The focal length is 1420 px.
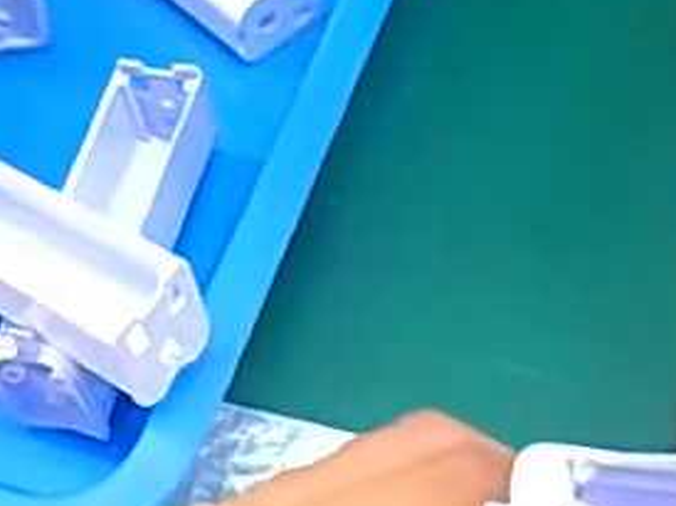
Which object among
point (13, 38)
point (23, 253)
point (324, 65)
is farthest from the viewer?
point (13, 38)

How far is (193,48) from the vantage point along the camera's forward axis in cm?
44.0

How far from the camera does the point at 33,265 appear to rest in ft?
1.090

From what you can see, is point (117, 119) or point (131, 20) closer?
point (117, 119)

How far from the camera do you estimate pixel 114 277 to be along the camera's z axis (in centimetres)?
31.1

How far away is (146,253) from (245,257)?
0.155 feet

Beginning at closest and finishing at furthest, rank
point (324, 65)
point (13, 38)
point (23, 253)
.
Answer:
1. point (23, 253)
2. point (324, 65)
3. point (13, 38)

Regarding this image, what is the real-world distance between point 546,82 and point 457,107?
2.7 centimetres

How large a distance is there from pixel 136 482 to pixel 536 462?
4.90 inches

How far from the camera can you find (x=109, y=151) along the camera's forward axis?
394 mm

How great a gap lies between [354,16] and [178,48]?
68 millimetres

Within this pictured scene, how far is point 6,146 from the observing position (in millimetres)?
423

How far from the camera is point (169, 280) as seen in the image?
0.307m

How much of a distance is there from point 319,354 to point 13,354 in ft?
0.285

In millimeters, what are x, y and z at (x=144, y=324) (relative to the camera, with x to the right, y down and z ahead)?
(-42, 16, 305)

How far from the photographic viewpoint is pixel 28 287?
1.089ft

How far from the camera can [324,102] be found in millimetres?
385

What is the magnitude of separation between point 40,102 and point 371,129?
102mm

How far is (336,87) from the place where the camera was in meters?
0.389

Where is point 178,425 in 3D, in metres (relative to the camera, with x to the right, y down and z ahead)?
(-0.037, 0.040, 0.327)

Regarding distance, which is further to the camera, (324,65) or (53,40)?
(53,40)

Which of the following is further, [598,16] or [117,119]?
[598,16]

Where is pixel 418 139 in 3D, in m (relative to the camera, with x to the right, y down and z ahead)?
(0.024, -0.034, 0.429)
